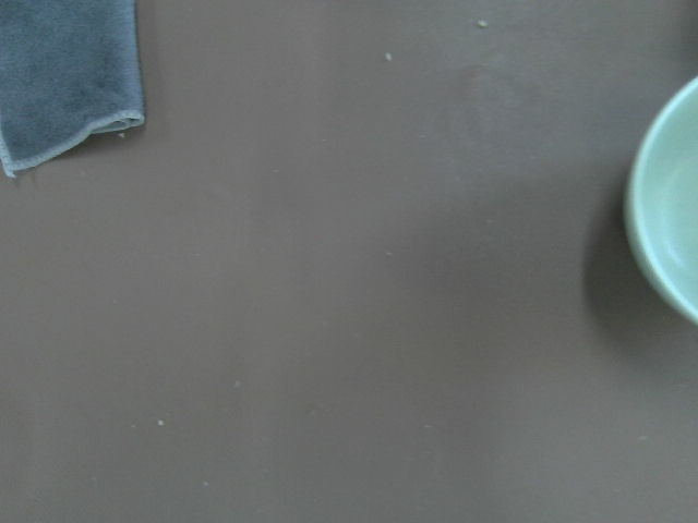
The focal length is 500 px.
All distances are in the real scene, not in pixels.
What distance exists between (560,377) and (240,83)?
0.26 m

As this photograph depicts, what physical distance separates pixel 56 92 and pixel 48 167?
0.166 feet

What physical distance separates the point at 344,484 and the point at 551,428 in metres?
0.12

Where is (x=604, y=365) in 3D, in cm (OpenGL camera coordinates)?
(13.5, -5.6, -26.7)

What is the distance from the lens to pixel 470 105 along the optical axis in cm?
29.3

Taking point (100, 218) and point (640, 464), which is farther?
point (100, 218)

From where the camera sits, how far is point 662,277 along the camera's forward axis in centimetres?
21.2

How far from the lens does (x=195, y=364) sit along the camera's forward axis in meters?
0.31

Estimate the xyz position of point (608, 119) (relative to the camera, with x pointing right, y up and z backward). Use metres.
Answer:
(0.142, 0.078, -0.278)

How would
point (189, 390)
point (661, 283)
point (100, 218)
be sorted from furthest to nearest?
point (100, 218) → point (189, 390) → point (661, 283)

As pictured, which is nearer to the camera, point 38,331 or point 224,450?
point 224,450

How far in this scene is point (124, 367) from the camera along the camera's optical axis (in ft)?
1.04

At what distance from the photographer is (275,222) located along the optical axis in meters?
0.31

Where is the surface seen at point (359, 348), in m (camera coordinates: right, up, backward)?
(0.005, -0.051, -0.292)

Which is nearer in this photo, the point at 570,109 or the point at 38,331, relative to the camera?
the point at 570,109

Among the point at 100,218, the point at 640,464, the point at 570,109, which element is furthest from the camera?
the point at 100,218

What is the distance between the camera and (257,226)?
1.020ft

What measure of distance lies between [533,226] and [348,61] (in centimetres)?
14.9

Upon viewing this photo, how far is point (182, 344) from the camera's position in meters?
0.31

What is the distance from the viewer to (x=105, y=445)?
316mm

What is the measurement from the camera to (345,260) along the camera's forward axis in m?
0.30

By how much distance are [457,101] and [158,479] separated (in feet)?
0.95

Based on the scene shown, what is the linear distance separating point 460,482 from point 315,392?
93 mm
